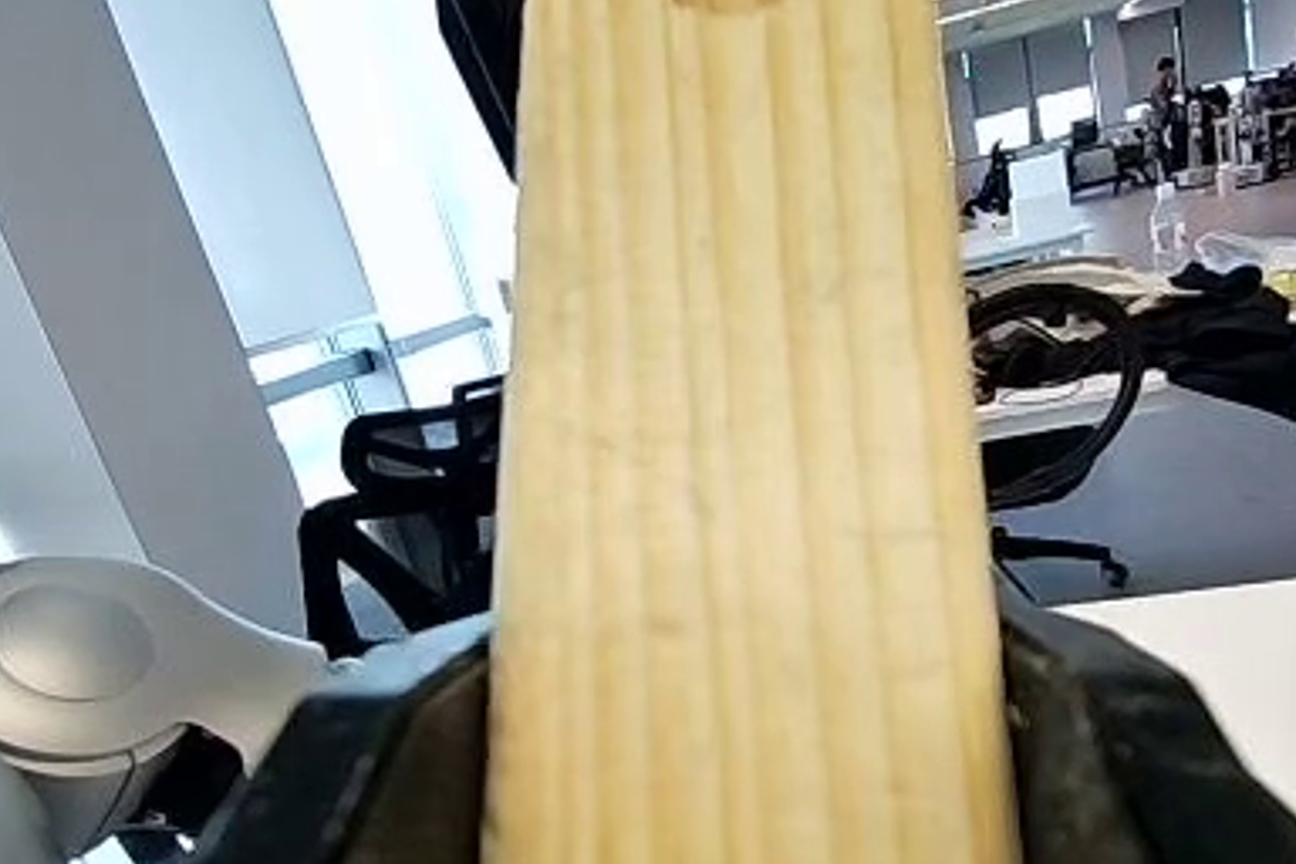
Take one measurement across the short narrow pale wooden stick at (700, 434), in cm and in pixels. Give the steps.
Actual span ≈ 3.9 cm
Endpoints: (506, 441), (971, 426)
Apparent span = √((971 - 506)² + (441 - 426)²) = 465 px
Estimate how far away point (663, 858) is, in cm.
7.6
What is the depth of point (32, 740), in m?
0.286
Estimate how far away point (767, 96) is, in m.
0.090
